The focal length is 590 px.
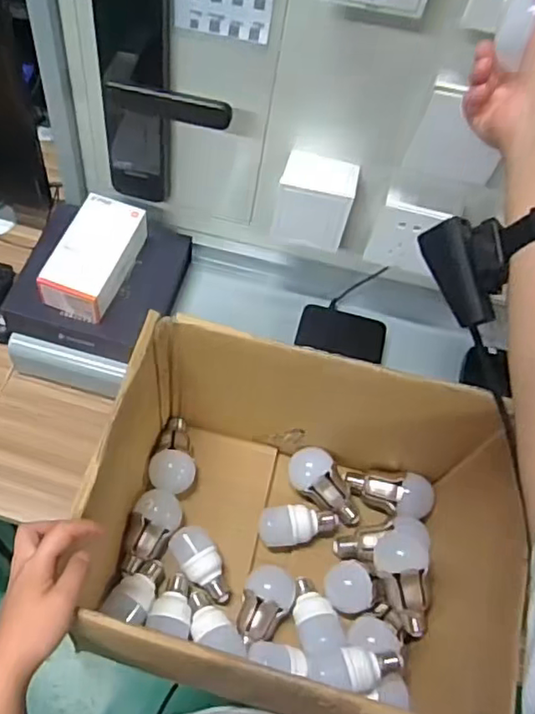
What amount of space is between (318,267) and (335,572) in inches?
16.70

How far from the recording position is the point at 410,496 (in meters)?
0.738

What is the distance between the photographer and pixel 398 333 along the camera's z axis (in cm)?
91.7

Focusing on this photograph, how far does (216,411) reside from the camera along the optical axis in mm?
763

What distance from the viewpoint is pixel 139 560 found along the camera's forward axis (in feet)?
2.154

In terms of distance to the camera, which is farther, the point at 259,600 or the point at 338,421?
the point at 338,421

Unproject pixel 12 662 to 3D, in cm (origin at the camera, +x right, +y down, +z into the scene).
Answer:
(-18.8, 22.6, 38.2)

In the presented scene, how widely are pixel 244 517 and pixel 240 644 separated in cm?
17.0

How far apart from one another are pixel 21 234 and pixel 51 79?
0.306m

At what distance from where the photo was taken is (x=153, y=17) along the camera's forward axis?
0.687 m

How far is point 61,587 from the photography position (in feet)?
1.374

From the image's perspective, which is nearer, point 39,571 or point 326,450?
point 39,571

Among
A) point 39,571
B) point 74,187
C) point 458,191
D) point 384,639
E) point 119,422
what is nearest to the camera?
point 39,571

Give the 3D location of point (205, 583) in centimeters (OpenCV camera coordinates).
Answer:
(-7.3, 26.5, 64.7)

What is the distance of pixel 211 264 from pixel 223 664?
612 mm

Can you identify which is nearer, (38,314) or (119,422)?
(119,422)

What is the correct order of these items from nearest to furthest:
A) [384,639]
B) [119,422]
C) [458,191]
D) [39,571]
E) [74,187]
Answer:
[39,571]
[119,422]
[384,639]
[458,191]
[74,187]

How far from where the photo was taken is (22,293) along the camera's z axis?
0.749 m

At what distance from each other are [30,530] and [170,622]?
226 mm

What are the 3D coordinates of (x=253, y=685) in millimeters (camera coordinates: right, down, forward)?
(-11, 268, 445)

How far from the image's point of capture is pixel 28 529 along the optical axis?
0.467 meters

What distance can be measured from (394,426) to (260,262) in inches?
13.06

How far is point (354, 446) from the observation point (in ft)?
2.484
